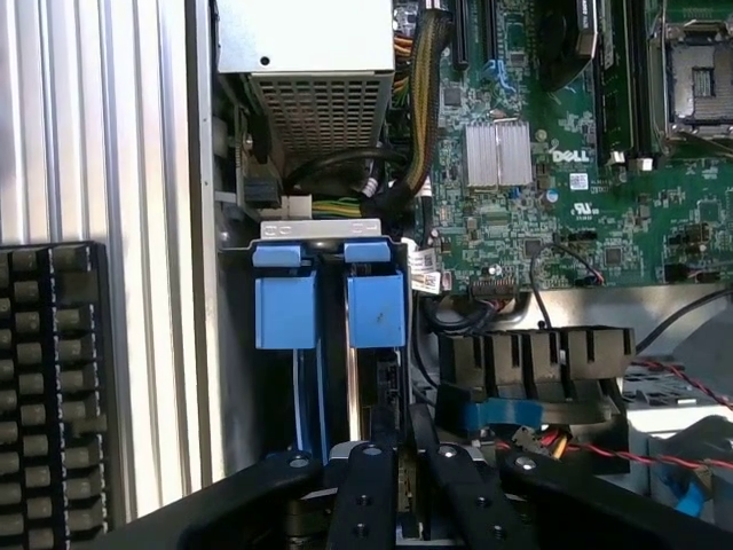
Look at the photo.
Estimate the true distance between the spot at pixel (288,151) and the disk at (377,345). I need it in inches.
Roughly 5.2 in.

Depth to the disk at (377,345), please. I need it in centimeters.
About 16.7 cm.

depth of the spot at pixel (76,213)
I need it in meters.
0.319 m from the camera.

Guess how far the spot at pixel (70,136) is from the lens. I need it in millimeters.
Somewhere near 320 mm.

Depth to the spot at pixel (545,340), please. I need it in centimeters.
Looks like 23.6 cm.

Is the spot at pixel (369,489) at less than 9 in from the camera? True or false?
true

